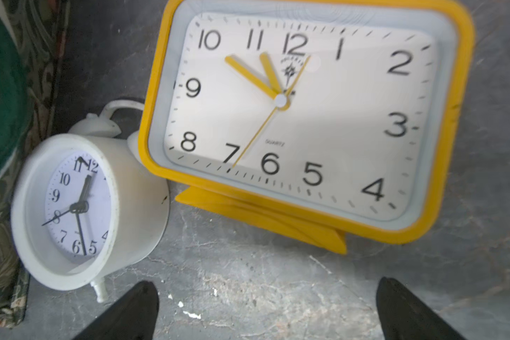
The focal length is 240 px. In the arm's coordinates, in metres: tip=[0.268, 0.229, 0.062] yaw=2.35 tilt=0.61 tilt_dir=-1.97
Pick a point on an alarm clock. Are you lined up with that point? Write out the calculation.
Alarm clock: pixel (303, 102)
Going straight down, the gripper lands at: (290, 254)
Error right in the picture: about 0.013 m
Error up in the picture: about 0.079 m
Picture right, in the arm's axes = (cos(yaw), sin(yaw)) = (cos(2.35), sin(2.35)) = (-0.703, 0.711)
Picture up, in the arm's axes = (-sin(yaw), cos(yaw)) = (-0.711, -0.703)
Move = error right * picture right + error up * picture up = 0.013 * (-0.703, 0.711) + 0.079 * (-0.711, -0.703) = (-0.065, -0.046) m
New position = tip + move = (0.268, 0.229) + (-0.065, -0.046) = (0.203, 0.183) m
Distance to move = sqrt((-0.065)^2 + (-0.046)^2) = 0.080 m
Lined up (within 0.02 m)? 0.080 >= 0.02, so no
